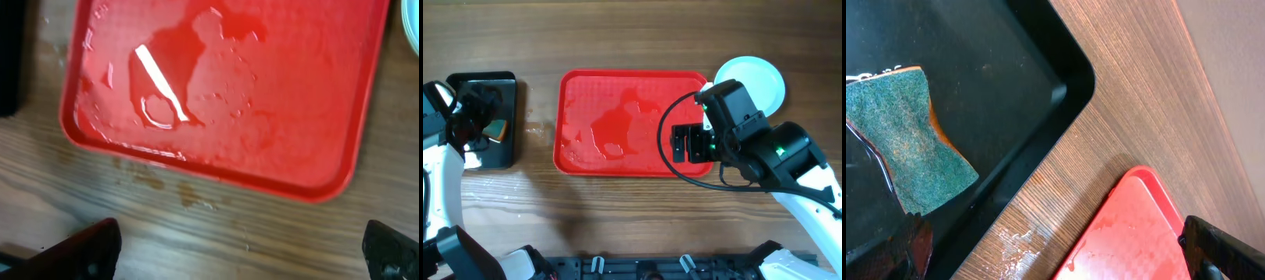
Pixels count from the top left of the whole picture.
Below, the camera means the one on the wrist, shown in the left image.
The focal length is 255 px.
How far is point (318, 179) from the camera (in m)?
0.303
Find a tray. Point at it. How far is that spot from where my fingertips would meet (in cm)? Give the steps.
Where the fingertips would meet: at (240, 231), depth ≈ 9.5 cm
Tray: at (227, 91), depth ≈ 32.6 cm
Forward = object depth − fingertip depth = 32.6 − 9.5 = 23.1 cm
Right of the fingertips ≈ -1.7 cm
Down from the fingertips ≈ -9.4 cm
Distance = √(forward² + right² + down²) = √(23.1² + (-1.7)² + (-9.4)²) = 25.0 cm
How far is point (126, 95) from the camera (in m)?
0.357
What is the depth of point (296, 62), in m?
0.309
